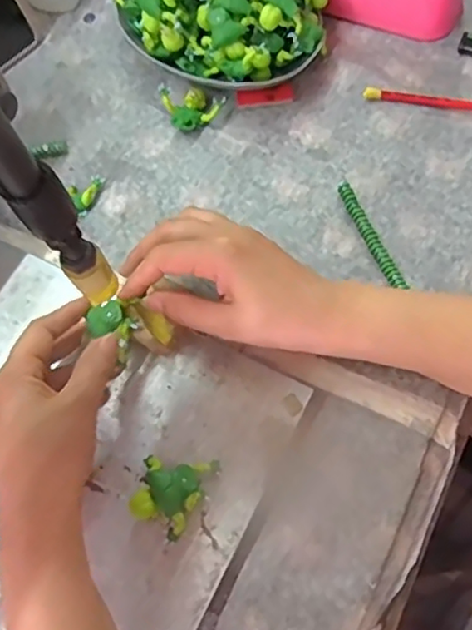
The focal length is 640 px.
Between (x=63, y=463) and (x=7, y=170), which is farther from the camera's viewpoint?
(x=63, y=463)

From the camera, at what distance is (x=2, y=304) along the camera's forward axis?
1.404 ft

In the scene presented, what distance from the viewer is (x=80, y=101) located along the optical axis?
499 millimetres

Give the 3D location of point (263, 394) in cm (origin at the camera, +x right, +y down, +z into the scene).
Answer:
(1.7, 4.9, 38.7)

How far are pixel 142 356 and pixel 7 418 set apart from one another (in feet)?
0.35

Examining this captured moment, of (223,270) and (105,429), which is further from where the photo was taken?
(105,429)

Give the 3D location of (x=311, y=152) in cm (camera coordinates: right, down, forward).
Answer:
(5.5, -11.9, 46.4)

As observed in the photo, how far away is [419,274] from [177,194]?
0.18 meters

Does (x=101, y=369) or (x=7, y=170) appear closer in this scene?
(x=7, y=170)

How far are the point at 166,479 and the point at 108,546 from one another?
53 millimetres

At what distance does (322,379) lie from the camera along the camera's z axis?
1.312 ft

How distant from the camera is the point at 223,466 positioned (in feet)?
1.23

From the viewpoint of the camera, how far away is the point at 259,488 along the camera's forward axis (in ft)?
1.22

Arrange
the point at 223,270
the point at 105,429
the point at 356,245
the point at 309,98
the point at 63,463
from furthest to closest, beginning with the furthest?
the point at 309,98
the point at 356,245
the point at 105,429
the point at 223,270
the point at 63,463

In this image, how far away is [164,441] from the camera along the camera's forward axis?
383 millimetres

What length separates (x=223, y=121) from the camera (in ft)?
1.57

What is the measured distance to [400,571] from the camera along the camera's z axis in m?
0.37

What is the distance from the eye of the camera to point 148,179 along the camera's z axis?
467 mm

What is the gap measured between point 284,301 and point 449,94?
0.779ft

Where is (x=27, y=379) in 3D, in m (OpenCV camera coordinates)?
(-0.109, 0.033, 0.335)

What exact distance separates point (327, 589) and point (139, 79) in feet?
1.27

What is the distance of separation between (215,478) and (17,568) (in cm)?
12.4

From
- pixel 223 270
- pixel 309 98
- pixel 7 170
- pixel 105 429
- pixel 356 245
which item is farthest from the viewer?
pixel 309 98
